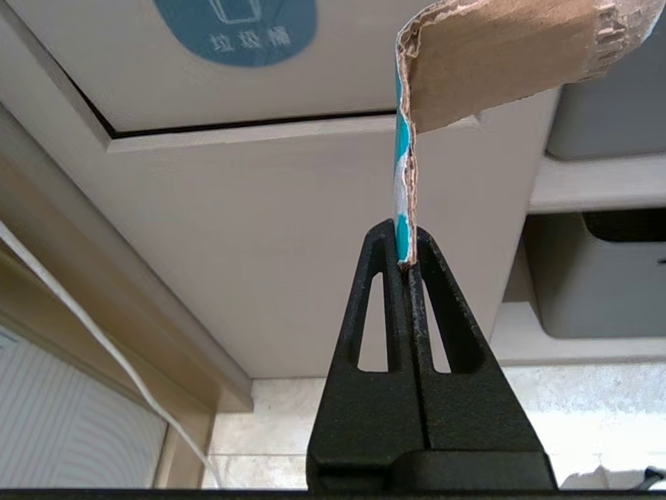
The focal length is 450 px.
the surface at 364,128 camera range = 34.5 cm.
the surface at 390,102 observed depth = 33.9 cm.
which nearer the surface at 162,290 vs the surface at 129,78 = The surface at 129,78.
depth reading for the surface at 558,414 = 71.4 cm.
